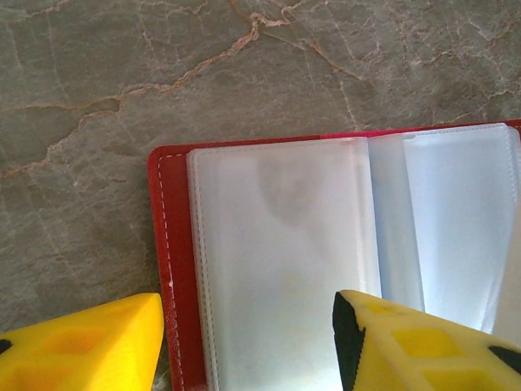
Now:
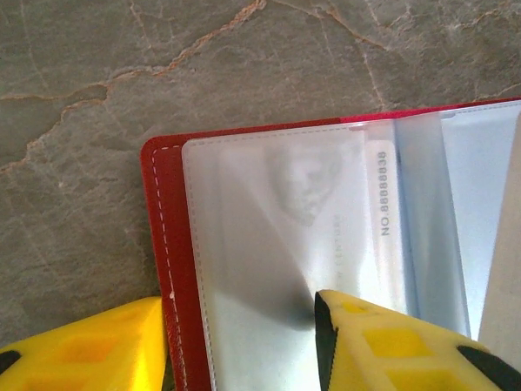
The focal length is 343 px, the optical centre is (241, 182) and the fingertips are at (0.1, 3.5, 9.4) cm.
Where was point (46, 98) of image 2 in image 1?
[66, 108]
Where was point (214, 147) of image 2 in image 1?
[213, 156]
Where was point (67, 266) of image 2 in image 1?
[77, 256]
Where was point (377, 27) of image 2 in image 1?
[352, 60]
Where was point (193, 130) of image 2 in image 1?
[194, 140]
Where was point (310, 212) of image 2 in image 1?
[296, 217]
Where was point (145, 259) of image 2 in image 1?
[147, 252]
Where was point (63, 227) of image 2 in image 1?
[76, 221]
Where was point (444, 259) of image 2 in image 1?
[406, 260]
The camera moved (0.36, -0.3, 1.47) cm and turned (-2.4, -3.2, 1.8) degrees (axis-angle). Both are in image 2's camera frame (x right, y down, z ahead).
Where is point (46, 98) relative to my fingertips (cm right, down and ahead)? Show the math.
In image 1: (66, 108)
Lens distortion: small
Corrected for the turn = (66, 108) rotated by (2.4, 3.2, -1.8) degrees = (86, 100)
Shift in x = 86 - 46 = 40 px
Pixels from centre = 86 - 241 = -155 px
Depth = (focal length × move right - pixels from centre × move ahead) / shift = (343 × 0.36 - (-155) × 1.47) / 40 = (123.48 - (-227.85)) / 40 = 351.33 / 40 = 8.8 cm
Right of the camera = (x - centre x) × depth / focal length = (46 - 241) × 8.8 / 343 = -5.0 cm
Down from the camera = (y - centre y) × depth / focal length = (98 - 182) × 8.8 / 343 = -2.2 cm
From the fingertips = (right, down, depth) - fingertips = (-5.0, -2.2, 8.8) - (0.1, 3.5, 9.4) = (-5.1, -5.7, -0.6) cm
Would the fingertips close on that exact spot? no
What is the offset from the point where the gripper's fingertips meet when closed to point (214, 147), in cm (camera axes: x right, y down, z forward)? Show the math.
In image 1: (213, 156)
Lens distortion: small
Corrected for the turn = (213, 156) rotated by (2.4, 3.2, -1.8) degrees = (231, 142)
Shift in x = 231 - 214 = 17 px
Pixels from centre = 231 - 241 = -10 px
Depth = (focal length × move right - pixels from centre × move ahead) / shift = (343 × 0.36 - (-10) × 1.47) / 17 = (123.48 - (-14.7)) / 17 = 138.18 / 17 = 8.1 cm
Right of the camera = (x - centre x) × depth / focal length = (214 - 241) × 8.1 / 343 = -0.6 cm
Down from the camera = (y - centre y) × depth / focal length = (147 - 182) × 8.1 / 343 = -0.8 cm
From the fingertips = (right, down, depth) - fingertips = (-0.6, -0.8, 8.1) - (0.1, 3.5, 9.4) = (-0.7, -4.3, -1.3) cm
Would the fingertips close on that exact spot? no
